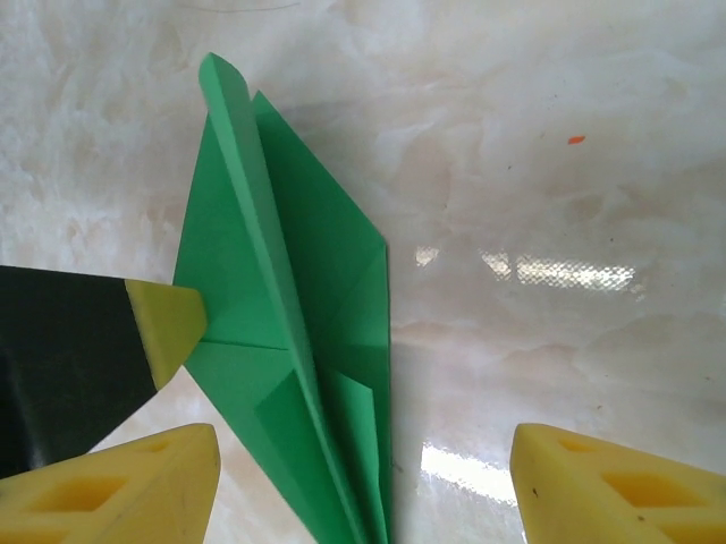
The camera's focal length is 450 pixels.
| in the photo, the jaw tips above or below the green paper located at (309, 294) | Below. |
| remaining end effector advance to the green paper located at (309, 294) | 3.3 in. |
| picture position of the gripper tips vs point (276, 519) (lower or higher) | Higher. |
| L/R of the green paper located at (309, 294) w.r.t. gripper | Left. |
